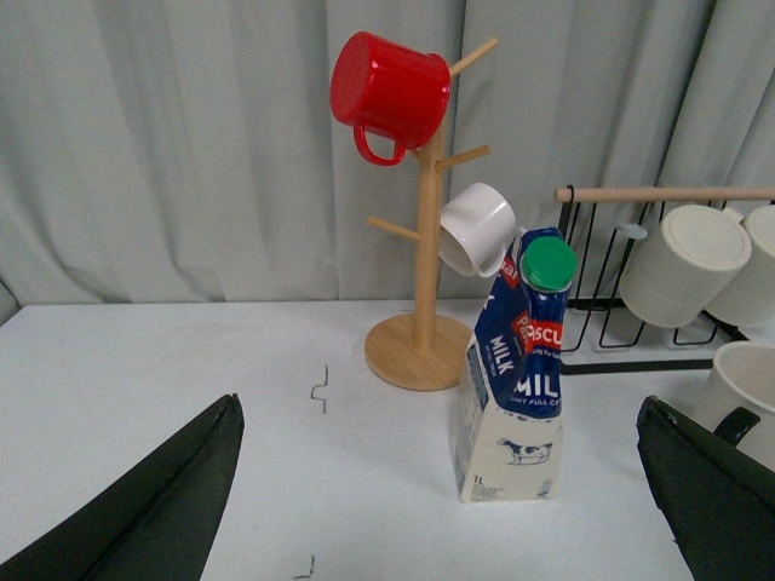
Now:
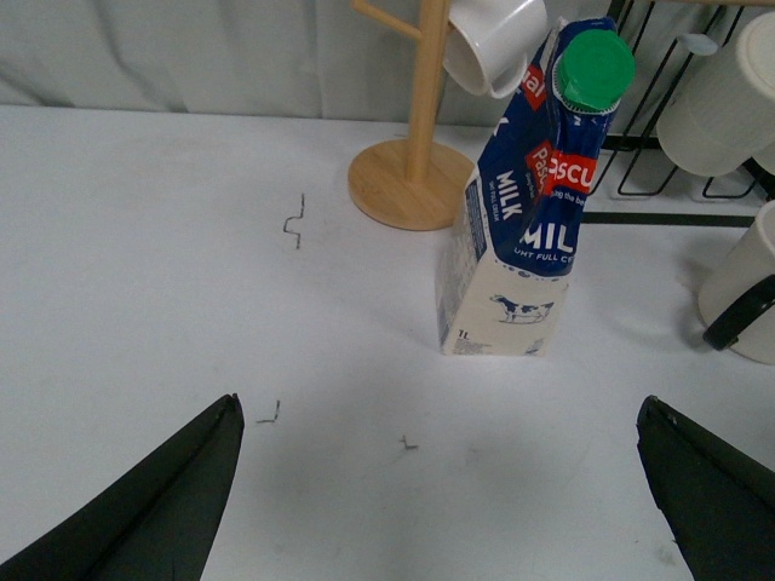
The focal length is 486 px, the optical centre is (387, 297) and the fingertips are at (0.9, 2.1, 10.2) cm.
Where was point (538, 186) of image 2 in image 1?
[523, 346]
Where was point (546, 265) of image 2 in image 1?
[539, 409]
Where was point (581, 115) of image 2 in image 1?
[545, 293]
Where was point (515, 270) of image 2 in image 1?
[514, 415]
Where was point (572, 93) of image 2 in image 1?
[535, 279]
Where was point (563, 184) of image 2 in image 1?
[541, 343]
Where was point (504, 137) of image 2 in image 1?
[493, 309]
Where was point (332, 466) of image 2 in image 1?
out of view
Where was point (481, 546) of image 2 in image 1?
out of view
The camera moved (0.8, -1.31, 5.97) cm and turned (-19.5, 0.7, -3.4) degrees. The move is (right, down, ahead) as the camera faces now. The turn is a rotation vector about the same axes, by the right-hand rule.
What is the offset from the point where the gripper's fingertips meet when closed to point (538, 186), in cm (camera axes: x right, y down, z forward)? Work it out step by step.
Match in image 1: (523, 346)
Lens distortion: small
Without the rotation = (523, 346) rotated by (19.5, -0.7, 3.4) degrees = (521, 186)
Shift in x = 521 - 538 = -17 px
Pixels from centre = 521 - 387 = 134 px
Depth = (focal length * move right - pixels from centre * move ahead) / shift = (486 * 0.8 - 134 * 5.97) / (-17) = (388.8 - 799.98) / (-17) = -411.18 / (-17) = 24.2 cm
Right of the camera = (x - centre x) * depth / focal length = (538 - 387) * 24.2 / 486 = 7.5 cm
Down from the camera = (y - centre y) * depth / focal length = (186 - 297) * 24.2 / 486 = -5.5 cm
Offset = (right, down, depth) - fingertips = (7.5, -5.5, 24.2) - (0.9, 2.1, 10.2) = (6.6, -7.6, 14.0) cm
Between the fingers? no
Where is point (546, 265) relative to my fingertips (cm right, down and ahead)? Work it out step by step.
Match in image 1: (539, 409)
Lens distortion: small
Without the rotation = (539, 409) rotated by (19.5, -0.7, 3.4) degrees = (527, 250)
Shift in x = 527 - 546 = -19 px
Pixels from centre = 527 - 387 = 140 px
Depth = (focal length * move right - pixels from centre * move ahead) / shift = (486 * 0.8 - 140 * 5.97) / (-19) = (388.8 - 835.8) / (-19) = -447 / (-19) = 23.5 cm
Right of the camera = (x - centre x) * depth / focal length = (546 - 387) * 23.5 / 486 = 7.7 cm
Down from the camera = (y - centre y) * depth / focal length = (265 - 297) * 23.5 / 486 = -1.5 cm
Offset = (right, down, depth) - fingertips = (7.7, -1.5, 23.5) - (0.9, 2.1, 10.2) = (6.8, -3.6, 13.3) cm
Between the fingers? no
